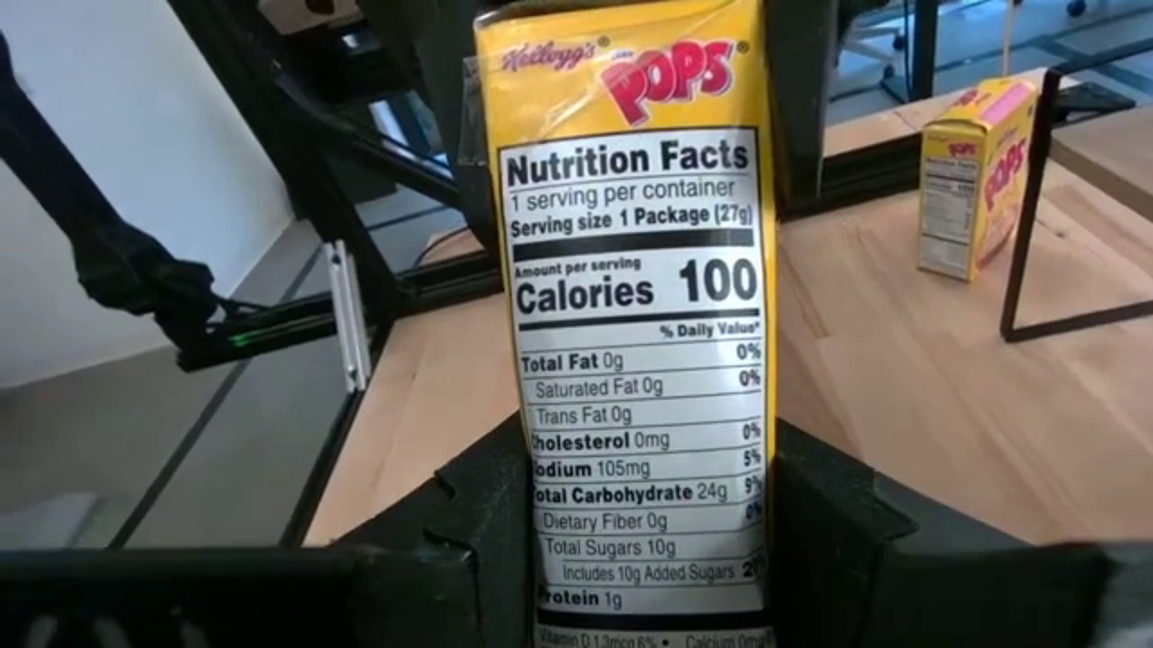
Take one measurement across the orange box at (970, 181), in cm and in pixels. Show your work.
Physical size ≈ 13.8 cm
Edge pixels: (958, 277), (984, 82)
Apparent size = sqrt((984 - 958)^2 + (277 - 82)^2) = 197 px
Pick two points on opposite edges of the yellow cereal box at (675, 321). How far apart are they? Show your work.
Physical size ≈ 3.7 cm
Edge pixels: (513, 331), (774, 316)
Apparent size = sqrt((774 - 513)^2 + (331 - 316)^2) = 261 px
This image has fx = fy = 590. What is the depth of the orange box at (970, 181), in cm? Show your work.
Depth = focal length * physical size / apparent size = 590 * 13.8 / 197 = 41.3 cm
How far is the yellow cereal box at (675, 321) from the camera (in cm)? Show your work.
Depth = focal length * physical size / apparent size = 590 * 3.7 / 261 = 8.4 cm
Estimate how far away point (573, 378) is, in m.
0.082
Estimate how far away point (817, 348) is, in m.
0.439
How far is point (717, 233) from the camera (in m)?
0.079
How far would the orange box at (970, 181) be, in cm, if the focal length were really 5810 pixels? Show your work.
Depth = focal length * physical size / apparent size = 5810 * 13.8 / 197 = 407.0 cm
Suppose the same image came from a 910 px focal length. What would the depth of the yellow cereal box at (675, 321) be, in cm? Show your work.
Depth = focal length * physical size / apparent size = 910 * 3.7 / 261 = 12.9 cm
